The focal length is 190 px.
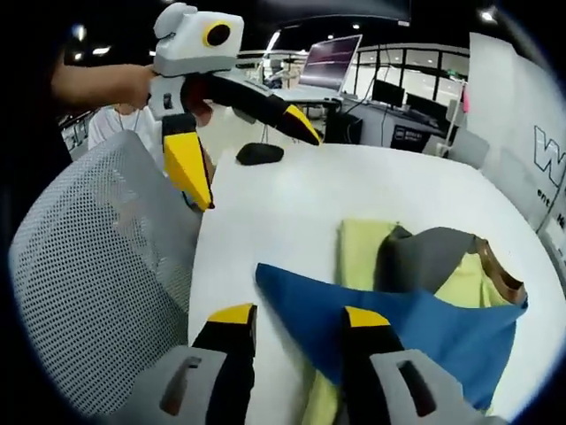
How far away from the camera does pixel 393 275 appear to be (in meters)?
0.154

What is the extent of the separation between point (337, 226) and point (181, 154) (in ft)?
0.663

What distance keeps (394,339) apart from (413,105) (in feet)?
13.380

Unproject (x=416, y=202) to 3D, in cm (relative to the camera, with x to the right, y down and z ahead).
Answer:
(24.0, -3.7, 30.5)

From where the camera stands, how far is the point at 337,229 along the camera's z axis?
0.785 feet

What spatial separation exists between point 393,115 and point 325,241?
84.38 inches

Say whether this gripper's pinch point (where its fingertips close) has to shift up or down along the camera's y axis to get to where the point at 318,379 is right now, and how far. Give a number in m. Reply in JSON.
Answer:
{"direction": "down", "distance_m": 0.065}

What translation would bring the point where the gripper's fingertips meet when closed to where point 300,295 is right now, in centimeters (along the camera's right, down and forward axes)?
(-0.6, 0.2, 0.9)

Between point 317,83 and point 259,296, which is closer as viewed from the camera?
point 259,296

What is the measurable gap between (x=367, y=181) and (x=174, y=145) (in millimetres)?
334

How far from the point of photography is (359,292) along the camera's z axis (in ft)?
0.430

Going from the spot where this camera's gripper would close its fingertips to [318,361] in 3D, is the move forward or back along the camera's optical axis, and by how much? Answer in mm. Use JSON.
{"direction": "back", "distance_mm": 24}

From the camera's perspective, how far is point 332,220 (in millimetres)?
253

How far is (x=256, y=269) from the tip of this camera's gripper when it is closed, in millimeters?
62

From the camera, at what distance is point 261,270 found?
16.4 cm

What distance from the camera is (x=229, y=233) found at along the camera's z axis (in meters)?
0.225

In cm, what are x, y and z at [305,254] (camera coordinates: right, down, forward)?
(1.4, 3.7, 20.7)

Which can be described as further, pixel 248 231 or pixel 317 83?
pixel 317 83

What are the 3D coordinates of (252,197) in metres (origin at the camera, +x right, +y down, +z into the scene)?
(-0.063, -0.038, 0.284)

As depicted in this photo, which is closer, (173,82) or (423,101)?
(173,82)

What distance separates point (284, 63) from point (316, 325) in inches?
248.65

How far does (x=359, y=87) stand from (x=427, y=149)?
13.093 feet

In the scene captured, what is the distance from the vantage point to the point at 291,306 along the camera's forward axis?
0.134 metres

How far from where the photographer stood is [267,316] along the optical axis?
151mm

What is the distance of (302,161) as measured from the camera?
1.276 feet

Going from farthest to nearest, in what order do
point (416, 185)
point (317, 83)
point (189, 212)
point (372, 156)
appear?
point (317, 83) → point (372, 156) → point (416, 185) → point (189, 212)

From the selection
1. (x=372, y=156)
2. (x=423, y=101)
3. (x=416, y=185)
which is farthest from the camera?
(x=423, y=101)
